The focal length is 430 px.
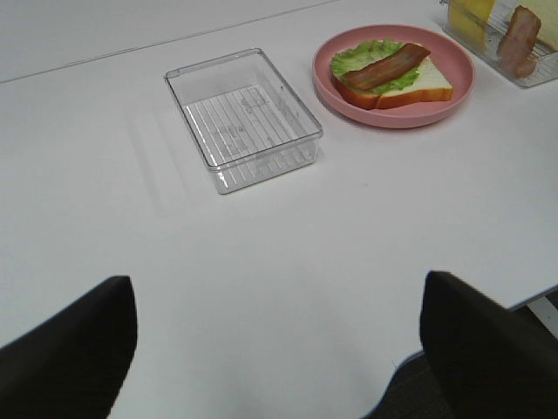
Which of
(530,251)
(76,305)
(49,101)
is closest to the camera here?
(76,305)

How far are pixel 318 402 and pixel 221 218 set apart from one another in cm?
20.2

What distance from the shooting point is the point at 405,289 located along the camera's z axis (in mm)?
393

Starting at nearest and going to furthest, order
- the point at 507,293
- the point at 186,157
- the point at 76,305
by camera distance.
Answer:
the point at 76,305
the point at 507,293
the point at 186,157

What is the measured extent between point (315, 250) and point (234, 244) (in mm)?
81

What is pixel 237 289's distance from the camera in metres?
0.399

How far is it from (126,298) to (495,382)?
0.087 metres

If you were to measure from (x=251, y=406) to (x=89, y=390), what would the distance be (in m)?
0.271

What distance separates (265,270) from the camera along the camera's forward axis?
0.412 m

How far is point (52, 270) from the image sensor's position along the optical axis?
0.420m

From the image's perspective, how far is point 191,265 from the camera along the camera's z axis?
41.8 cm

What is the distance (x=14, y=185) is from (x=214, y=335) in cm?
30.6

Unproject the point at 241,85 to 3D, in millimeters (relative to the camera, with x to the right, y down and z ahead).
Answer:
(-50, -147, 602)

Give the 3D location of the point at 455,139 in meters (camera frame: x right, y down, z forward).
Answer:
(0.214, -0.062, 0.522)

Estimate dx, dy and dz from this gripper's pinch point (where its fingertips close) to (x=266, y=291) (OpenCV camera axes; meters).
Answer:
(-0.010, 0.061, 0.276)

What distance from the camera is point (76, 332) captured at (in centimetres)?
8.8

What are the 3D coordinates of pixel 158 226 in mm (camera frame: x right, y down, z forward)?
(-125, 37, 451)

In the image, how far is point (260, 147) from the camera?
0.524 m

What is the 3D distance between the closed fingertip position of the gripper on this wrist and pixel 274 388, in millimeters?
253

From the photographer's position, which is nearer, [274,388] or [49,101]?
[274,388]

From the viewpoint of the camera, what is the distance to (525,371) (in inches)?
2.98

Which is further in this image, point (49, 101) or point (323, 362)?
point (49, 101)

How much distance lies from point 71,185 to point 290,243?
262mm

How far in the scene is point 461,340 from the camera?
0.324ft

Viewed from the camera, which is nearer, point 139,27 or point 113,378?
point 113,378

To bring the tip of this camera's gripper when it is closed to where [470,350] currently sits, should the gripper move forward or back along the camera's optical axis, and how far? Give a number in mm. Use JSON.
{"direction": "back", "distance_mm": 25}

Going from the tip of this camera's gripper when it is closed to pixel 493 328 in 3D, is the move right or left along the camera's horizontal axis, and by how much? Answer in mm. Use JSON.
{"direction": "right", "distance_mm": 44}
